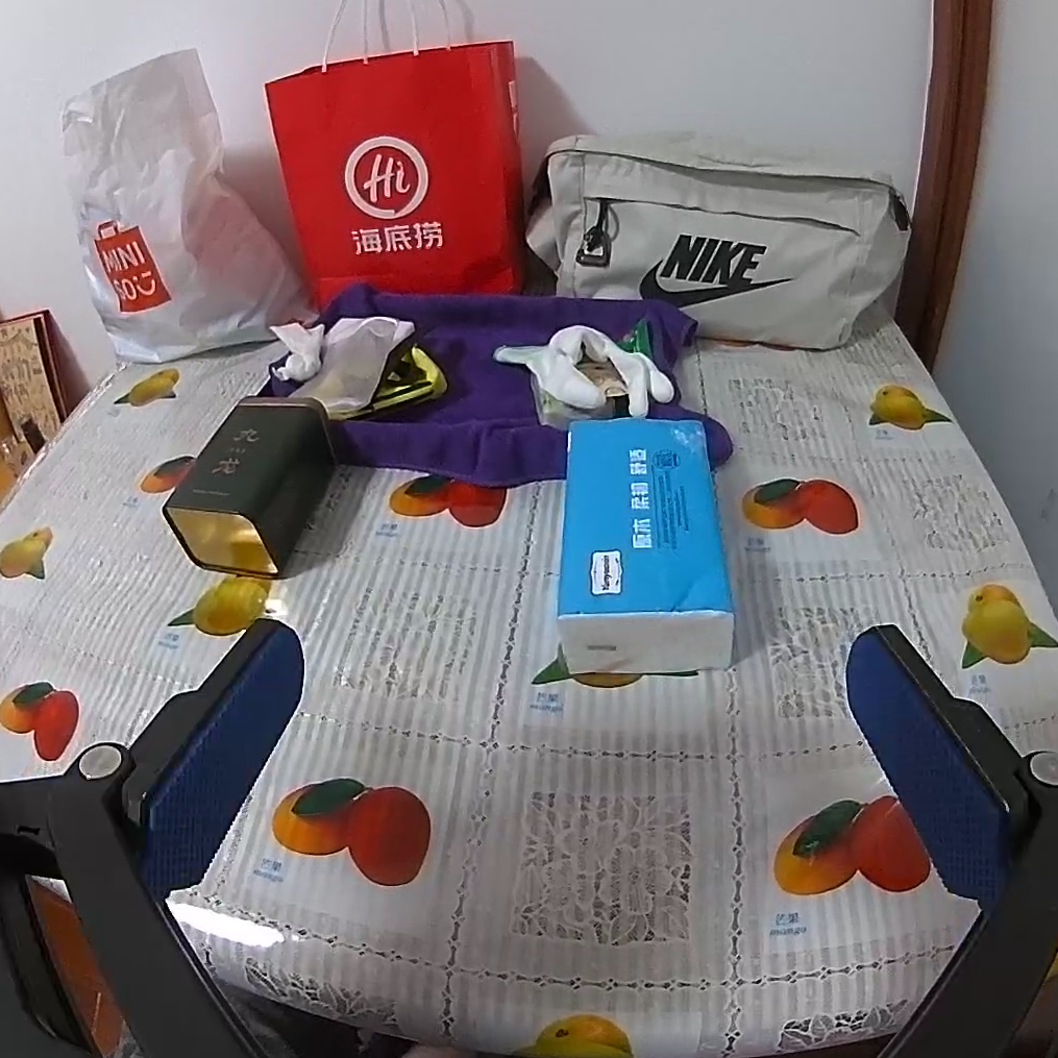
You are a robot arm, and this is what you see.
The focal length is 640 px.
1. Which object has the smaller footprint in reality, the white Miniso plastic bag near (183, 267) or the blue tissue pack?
blue tissue pack
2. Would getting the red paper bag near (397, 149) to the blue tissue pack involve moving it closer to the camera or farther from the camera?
closer
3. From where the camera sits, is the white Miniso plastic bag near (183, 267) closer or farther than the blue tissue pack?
farther
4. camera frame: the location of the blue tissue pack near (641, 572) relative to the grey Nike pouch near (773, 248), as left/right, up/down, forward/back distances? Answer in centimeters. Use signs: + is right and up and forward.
(-14.8, -24.2, -23.4)
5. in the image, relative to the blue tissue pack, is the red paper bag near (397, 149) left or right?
left
